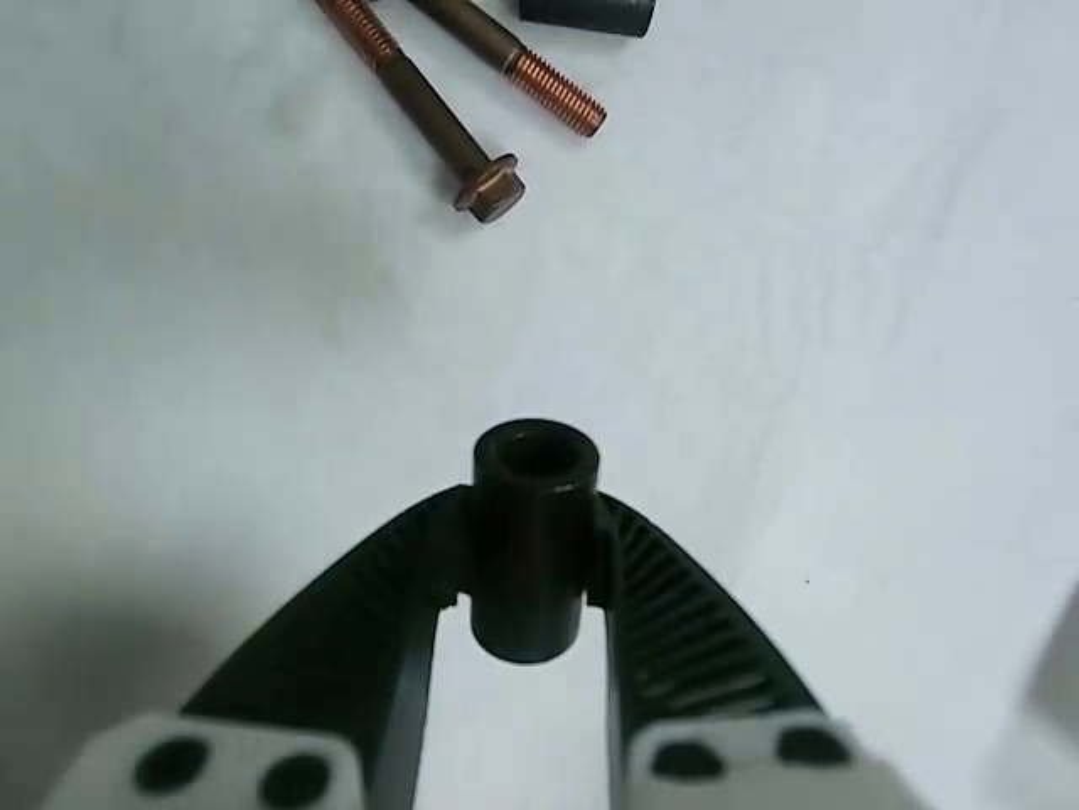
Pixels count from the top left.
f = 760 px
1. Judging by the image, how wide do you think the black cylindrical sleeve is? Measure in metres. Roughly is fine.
0.02 m.
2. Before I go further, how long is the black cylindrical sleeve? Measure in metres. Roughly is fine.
0.04 m.
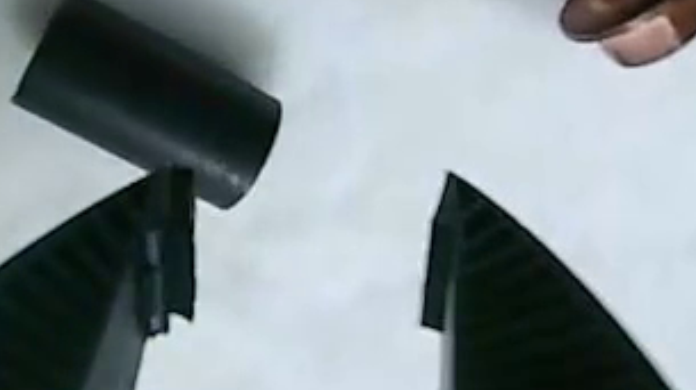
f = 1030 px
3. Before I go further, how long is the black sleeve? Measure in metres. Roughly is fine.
0.03 m.
